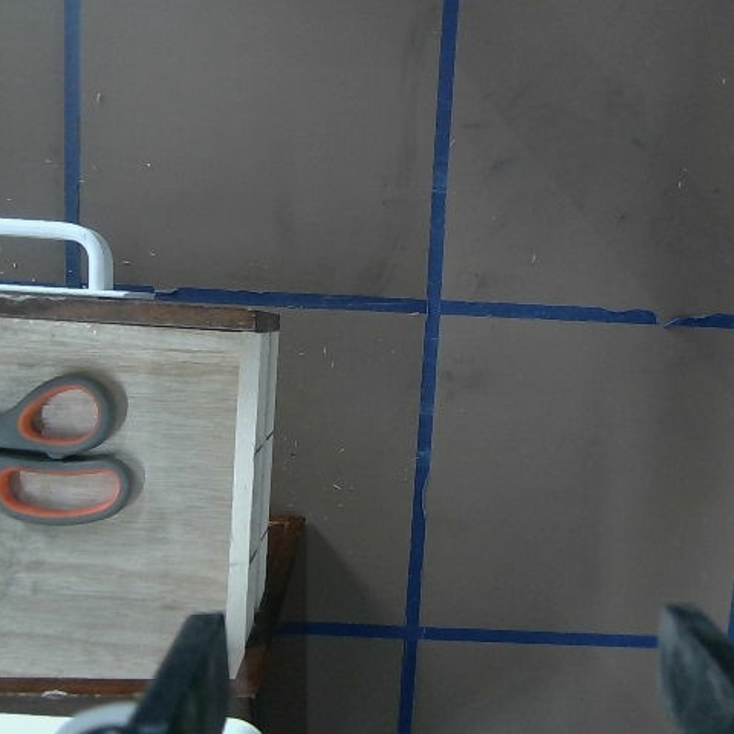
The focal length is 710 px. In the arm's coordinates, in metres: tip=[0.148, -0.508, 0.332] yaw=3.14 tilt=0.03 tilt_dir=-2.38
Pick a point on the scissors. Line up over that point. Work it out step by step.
Scissors: at (12, 451)
Spot straight below the gripper: (398, 412)
Offset right in the picture: about -0.203 m
Offset up in the picture: about 0.002 m
Picture right, in the arm's axes = (cos(yaw), sin(yaw)) = (cos(3.14), sin(3.14)) = (-1.000, 0.002)
Picture up, in the arm's axes = (-sin(yaw), cos(yaw)) = (-0.002, -1.000)
Move = offset right * picture right + offset up * picture up = -0.203 * (-1.000, 0.002) + 0.002 * (-0.002, -1.000) = (0.203, -0.002) m
New position = tip + move = (0.148, -0.508) + (0.203, -0.002) = (0.351, -0.510) m
Distance to move = sqrt(0.203^2 + (-0.002)^2) = 0.203 m
Already lined up (within 0.02 m)? 0.203 >= 0.02, so no
